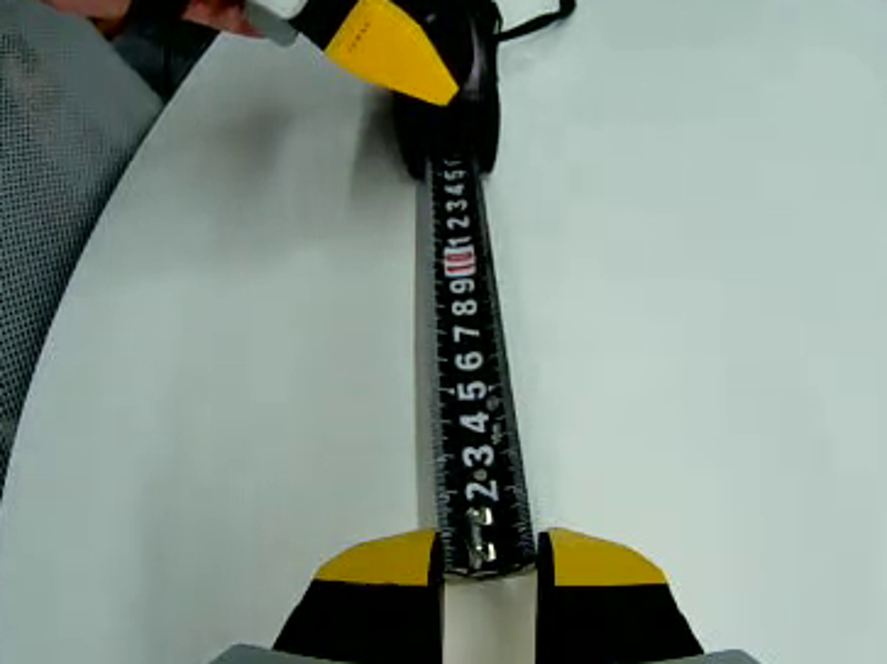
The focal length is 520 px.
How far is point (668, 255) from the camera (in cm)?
19.8
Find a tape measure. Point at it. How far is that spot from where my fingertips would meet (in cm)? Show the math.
Where the fingertips would meet: at (510, 510), depth ≈ 12.5 cm
Tape measure: at (477, 465), depth ≈ 11.9 cm
Forward = object depth − fingertip depth = 11.9 − 12.5 = -0.6 cm
Right of the fingertips ≈ -0.8 cm
Down from the fingertips ≈ -1.6 cm
Straight-line distance = √(forward² + right² + down²) = √((-0.6)² + (-0.8)² + (-1.6)²) = 1.9 cm
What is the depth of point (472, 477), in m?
0.117
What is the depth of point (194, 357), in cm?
17.4
